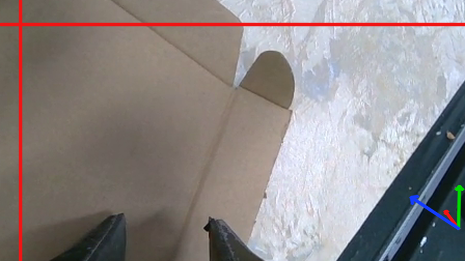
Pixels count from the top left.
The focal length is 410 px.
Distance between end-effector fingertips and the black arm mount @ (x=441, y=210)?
20.8 cm
